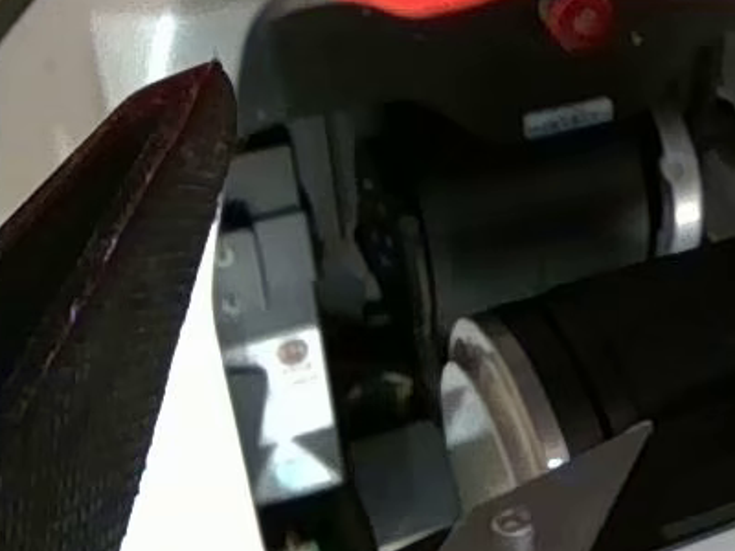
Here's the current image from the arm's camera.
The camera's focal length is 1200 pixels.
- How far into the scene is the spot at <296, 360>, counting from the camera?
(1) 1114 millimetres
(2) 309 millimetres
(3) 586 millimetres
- 3
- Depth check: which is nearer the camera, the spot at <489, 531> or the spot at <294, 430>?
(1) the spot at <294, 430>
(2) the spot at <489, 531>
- 2
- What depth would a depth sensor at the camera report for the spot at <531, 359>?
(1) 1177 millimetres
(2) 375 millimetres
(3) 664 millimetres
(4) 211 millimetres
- 2
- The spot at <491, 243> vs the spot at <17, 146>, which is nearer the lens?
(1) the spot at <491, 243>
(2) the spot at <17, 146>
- 2
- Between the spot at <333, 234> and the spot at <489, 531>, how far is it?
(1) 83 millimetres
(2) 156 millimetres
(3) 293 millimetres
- 3
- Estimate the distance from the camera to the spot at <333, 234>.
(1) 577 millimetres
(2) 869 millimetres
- 1
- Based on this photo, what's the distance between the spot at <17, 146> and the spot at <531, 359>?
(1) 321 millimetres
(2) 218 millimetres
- 2
